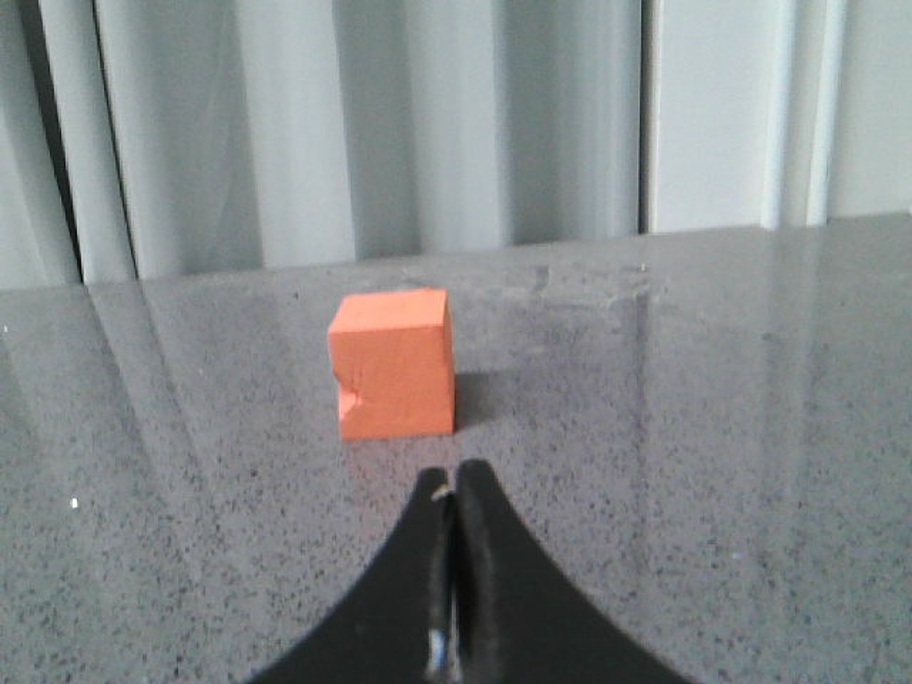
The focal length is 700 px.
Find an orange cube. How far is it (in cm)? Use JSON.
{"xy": [391, 338], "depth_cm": 35.2}
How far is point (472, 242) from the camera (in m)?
0.745
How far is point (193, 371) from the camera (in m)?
0.487
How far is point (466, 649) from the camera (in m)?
0.091
